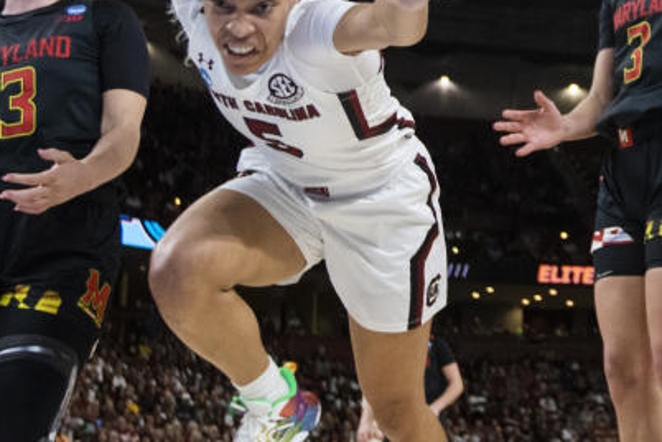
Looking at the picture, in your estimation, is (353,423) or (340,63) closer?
(340,63)

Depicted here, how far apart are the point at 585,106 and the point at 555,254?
29483 mm

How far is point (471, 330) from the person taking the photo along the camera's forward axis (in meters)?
33.6

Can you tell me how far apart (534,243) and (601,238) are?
29.6 meters

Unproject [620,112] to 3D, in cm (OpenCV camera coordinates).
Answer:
(98, -37, 429)

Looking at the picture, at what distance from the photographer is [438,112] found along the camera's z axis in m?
35.9

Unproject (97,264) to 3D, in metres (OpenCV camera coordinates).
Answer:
(-0.64, 0.12, 3.54)

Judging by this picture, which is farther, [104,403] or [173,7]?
[104,403]

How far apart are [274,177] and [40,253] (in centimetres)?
82

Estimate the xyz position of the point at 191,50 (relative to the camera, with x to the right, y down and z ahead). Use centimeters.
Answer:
(-41, -51, 379)

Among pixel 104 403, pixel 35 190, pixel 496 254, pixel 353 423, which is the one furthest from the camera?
pixel 496 254

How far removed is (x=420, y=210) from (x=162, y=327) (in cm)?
2291

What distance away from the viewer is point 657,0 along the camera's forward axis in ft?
14.4

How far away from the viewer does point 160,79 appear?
102 feet

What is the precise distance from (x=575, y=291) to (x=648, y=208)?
3037cm

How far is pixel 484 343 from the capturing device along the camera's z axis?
110 ft

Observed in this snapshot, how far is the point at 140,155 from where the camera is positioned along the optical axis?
26.5 m

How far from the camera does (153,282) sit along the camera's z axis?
3.70 metres

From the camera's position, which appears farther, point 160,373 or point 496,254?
point 496,254

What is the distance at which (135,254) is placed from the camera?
2570cm

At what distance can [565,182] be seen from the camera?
117ft

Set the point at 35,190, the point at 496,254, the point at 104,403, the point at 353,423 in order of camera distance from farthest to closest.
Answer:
1. the point at 496,254
2. the point at 353,423
3. the point at 104,403
4. the point at 35,190

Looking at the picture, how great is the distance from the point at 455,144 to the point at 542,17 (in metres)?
4.19
